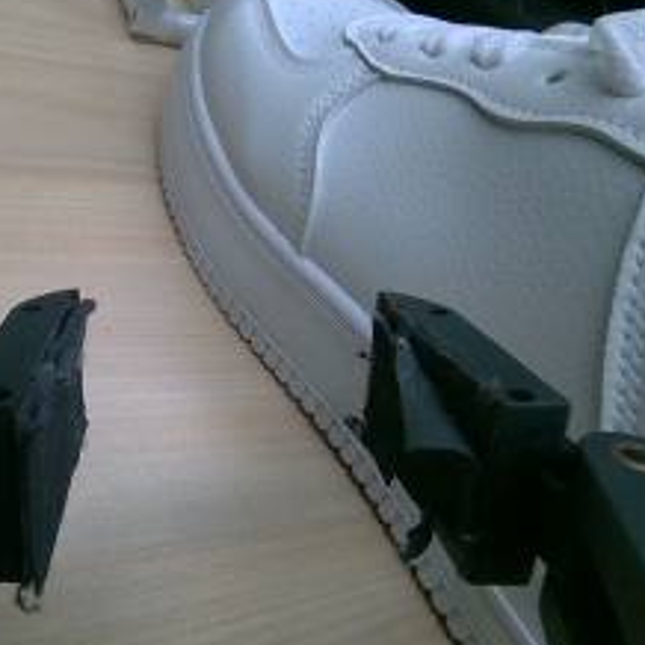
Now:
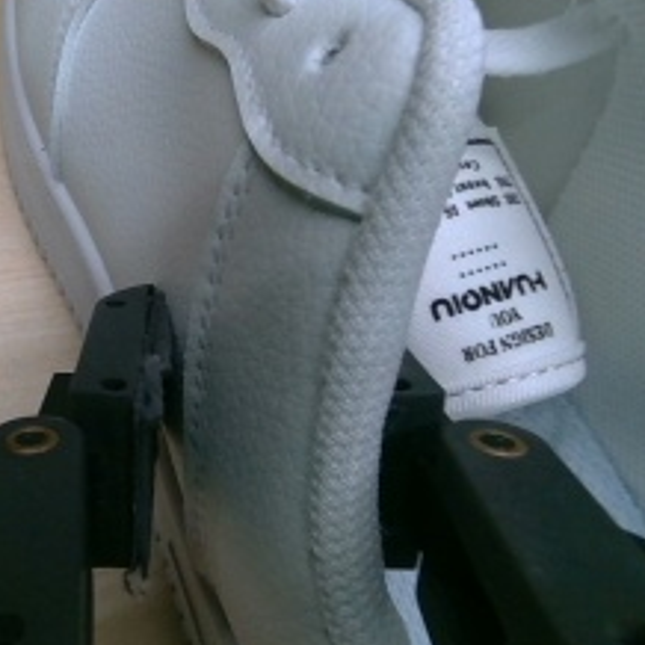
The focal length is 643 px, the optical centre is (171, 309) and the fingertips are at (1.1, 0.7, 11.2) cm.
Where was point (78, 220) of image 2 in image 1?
[333, 285]
